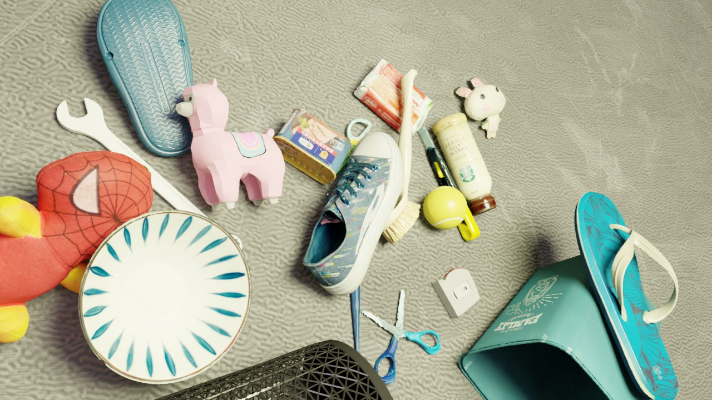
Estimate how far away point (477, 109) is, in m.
0.864
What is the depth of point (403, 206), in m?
0.718
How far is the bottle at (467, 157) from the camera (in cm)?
81.8
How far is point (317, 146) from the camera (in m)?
0.675
